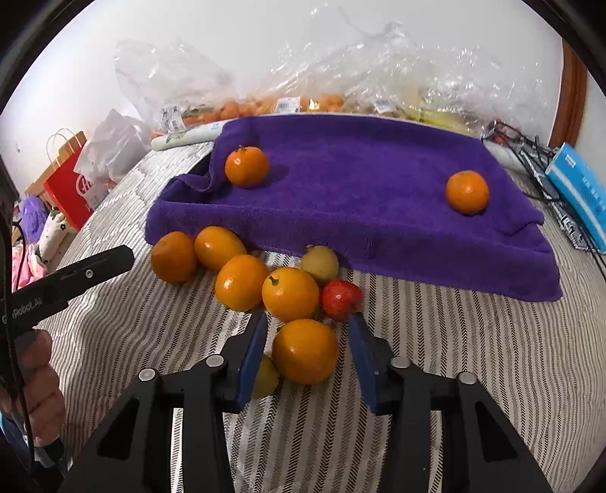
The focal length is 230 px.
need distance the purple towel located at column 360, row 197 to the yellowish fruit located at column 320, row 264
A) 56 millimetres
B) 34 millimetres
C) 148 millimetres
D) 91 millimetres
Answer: D)
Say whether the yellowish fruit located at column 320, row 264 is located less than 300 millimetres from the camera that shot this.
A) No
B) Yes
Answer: B)
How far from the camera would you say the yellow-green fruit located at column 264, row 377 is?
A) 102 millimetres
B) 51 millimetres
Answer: A)
